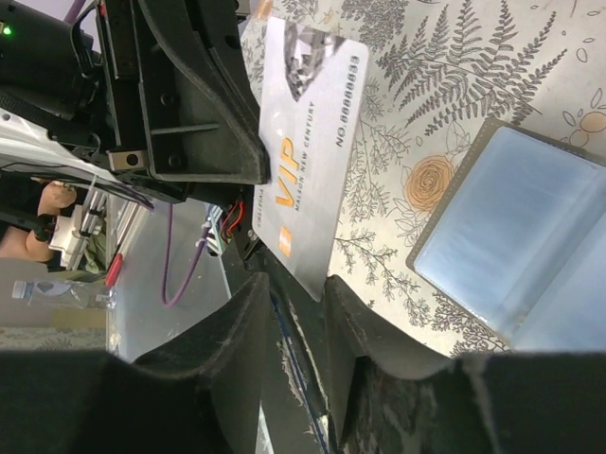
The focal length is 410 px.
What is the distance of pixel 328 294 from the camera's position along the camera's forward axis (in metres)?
0.12

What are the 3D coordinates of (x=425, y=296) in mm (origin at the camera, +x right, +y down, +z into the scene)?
(78, 45, 262)

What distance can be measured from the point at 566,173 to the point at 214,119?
0.17m

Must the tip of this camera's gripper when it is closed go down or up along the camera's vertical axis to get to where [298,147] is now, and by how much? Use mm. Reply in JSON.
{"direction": "up", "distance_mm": 47}

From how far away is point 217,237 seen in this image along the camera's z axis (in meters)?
0.52

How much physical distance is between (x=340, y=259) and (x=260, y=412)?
15.6cm

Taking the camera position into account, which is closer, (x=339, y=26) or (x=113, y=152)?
(x=113, y=152)

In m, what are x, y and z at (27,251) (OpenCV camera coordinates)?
(-0.903, 0.079, 1.321)

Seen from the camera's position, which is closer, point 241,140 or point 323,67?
point 323,67

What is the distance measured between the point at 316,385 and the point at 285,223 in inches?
8.24

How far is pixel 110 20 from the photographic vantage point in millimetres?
188

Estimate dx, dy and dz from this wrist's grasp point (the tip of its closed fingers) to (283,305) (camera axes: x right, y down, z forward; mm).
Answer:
(-16, 53, 229)

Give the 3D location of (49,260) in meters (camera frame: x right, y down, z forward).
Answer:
(-0.882, 0.117, 1.404)

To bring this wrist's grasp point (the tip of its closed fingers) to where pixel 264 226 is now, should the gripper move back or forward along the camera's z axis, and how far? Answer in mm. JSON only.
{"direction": "forward", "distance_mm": 22}

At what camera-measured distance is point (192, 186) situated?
1.450 feet

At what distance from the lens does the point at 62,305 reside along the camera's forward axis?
2.647 feet

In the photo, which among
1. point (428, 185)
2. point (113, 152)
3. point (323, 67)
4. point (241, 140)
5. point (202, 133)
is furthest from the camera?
point (428, 185)

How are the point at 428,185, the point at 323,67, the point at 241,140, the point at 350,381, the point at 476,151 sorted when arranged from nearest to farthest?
the point at 350,381, the point at 323,67, the point at 241,140, the point at 476,151, the point at 428,185

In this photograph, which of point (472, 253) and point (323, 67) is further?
point (472, 253)

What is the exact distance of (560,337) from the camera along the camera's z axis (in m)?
0.18

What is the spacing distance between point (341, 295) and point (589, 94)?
7.50 inches

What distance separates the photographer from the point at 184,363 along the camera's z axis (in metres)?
0.07

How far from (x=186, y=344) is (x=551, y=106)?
0.23 metres

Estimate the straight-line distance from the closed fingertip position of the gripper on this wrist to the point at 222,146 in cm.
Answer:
6.7

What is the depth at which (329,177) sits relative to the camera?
0.13 metres

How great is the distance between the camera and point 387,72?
0.34 metres

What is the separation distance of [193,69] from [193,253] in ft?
1.38
